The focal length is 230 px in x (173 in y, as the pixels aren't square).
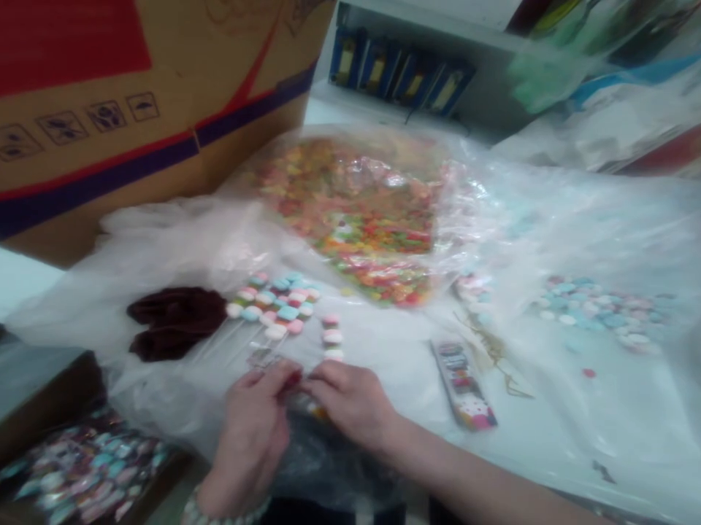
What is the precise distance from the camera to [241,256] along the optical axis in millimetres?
322

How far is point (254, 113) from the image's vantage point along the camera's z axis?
16.30 inches

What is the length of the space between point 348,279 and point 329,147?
0.38m

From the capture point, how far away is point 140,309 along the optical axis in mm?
278

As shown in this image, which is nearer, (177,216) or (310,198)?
(177,216)

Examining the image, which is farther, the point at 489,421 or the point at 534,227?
the point at 534,227

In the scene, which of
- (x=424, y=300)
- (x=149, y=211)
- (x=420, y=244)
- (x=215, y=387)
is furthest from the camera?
(x=420, y=244)

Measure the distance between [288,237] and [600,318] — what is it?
0.68m

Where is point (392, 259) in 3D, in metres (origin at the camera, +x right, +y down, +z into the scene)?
(0.080, -0.007, 0.456)

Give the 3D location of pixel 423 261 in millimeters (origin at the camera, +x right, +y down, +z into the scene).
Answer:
(129, -1, 427)

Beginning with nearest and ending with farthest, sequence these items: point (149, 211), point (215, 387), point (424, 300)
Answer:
point (215, 387), point (149, 211), point (424, 300)

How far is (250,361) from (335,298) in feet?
0.64

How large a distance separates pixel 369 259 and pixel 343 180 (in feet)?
0.84

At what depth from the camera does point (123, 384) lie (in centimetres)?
25.8

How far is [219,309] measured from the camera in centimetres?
33.2

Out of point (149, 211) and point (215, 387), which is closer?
point (215, 387)

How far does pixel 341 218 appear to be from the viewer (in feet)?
1.69

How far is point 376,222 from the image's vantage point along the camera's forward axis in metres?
0.51

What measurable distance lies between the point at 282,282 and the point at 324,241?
135 mm

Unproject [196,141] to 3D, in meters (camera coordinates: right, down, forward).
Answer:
(-0.225, -0.233, 0.328)

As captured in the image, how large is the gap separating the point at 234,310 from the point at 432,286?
0.33m

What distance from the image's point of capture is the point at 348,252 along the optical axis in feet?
1.44

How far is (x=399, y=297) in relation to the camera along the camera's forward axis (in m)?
0.41
